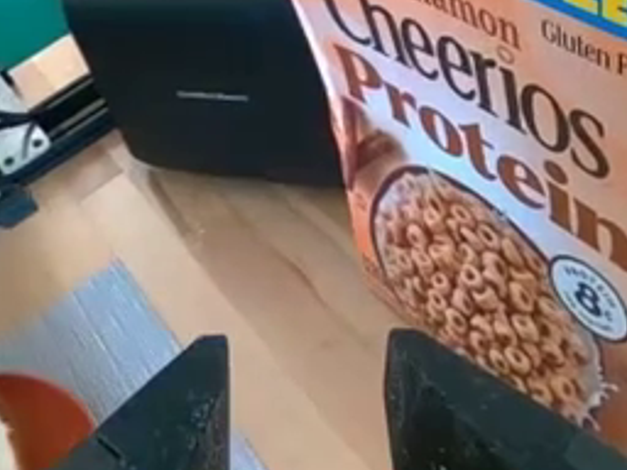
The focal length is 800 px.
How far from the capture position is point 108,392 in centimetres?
52.4

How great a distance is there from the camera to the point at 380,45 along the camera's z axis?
339mm

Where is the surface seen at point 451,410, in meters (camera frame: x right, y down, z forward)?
(0.013, 0.017, 0.080)

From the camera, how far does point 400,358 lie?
97mm

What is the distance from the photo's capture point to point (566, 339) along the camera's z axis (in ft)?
1.206

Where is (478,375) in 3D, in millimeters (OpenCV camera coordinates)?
(18, 15, 90)

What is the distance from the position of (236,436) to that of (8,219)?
19.1 centimetres

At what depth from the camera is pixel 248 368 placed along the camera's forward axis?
20.20 inches

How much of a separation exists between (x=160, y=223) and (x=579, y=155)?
402 mm

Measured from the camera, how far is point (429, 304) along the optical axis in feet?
1.493

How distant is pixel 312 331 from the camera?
0.521m

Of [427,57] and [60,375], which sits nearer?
[427,57]

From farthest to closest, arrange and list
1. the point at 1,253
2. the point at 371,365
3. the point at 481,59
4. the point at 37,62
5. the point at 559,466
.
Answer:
the point at 37,62 > the point at 1,253 > the point at 371,365 > the point at 481,59 > the point at 559,466

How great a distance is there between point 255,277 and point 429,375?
47.7 centimetres

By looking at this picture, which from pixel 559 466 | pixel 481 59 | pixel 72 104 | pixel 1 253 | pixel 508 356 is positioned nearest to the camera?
pixel 559 466

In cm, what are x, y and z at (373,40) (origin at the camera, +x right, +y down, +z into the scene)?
(2.4, -8.2, 34.2)

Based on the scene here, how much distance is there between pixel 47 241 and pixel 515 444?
2.018ft

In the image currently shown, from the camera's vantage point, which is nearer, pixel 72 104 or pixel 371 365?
pixel 371 365

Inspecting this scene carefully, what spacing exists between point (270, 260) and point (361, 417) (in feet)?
0.472

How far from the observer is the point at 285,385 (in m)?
0.499

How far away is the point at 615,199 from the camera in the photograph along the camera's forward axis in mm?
277

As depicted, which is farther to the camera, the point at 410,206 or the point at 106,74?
the point at 106,74

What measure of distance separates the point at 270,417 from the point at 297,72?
0.708 ft
